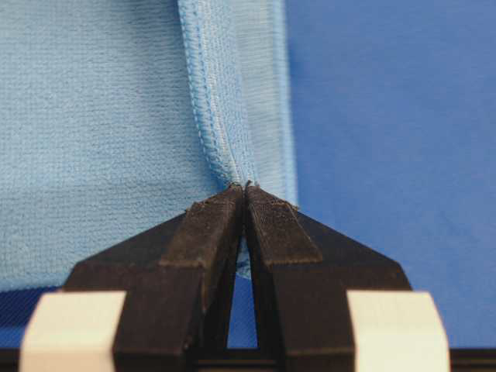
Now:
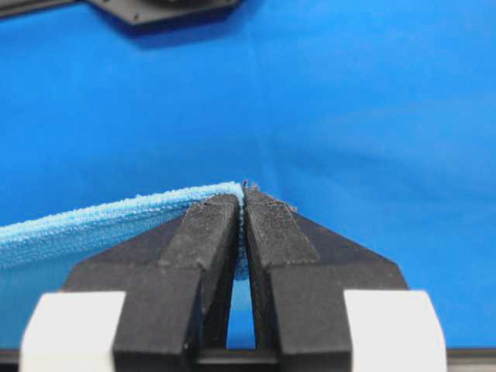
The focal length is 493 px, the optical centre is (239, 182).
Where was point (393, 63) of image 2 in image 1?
out of view
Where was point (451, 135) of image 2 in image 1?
out of view
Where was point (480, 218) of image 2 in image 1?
out of view
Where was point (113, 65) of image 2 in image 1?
out of view
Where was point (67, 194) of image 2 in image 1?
out of view
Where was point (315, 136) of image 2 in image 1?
out of view
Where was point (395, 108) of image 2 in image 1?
out of view
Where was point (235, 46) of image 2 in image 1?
out of view
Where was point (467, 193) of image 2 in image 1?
out of view
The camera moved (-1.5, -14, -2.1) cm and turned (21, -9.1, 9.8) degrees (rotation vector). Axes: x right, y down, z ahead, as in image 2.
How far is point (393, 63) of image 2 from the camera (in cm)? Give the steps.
Same point in image 1: out of view, so can't triangulate
Estimated depth ≈ 33.5 cm
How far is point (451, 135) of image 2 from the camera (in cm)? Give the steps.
Same point in image 1: out of view, so can't triangulate
Estimated depth ≈ 31.3 cm
